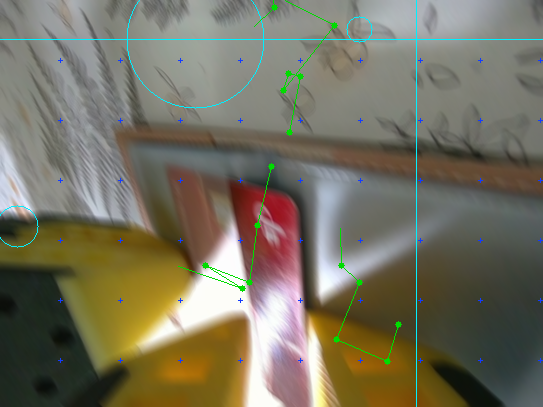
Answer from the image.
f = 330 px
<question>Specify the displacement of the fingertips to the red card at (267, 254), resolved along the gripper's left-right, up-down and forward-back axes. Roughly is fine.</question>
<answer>left by 0 centimeters, up by 2 centimeters, forward by 1 centimeter</answer>
